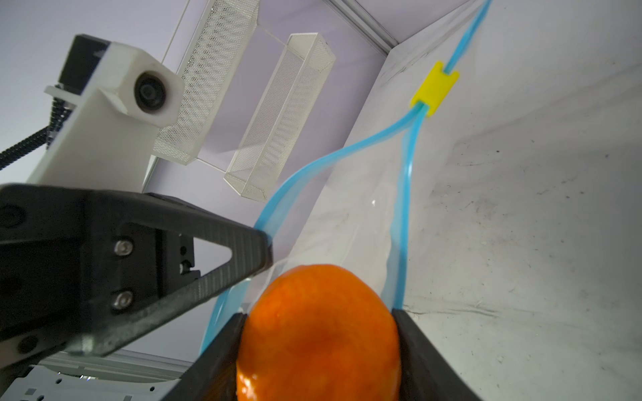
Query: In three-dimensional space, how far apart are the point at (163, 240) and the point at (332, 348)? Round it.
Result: Close to 10cm.
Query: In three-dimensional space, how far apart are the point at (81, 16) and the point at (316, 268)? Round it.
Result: Close to 67cm.
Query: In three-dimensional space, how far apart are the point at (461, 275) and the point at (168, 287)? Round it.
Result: Close to 23cm.
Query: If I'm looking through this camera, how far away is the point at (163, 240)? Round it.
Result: Roughly 12cm from the viewpoint.
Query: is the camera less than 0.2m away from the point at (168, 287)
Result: Yes
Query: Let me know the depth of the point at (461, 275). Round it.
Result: It's 21cm away.
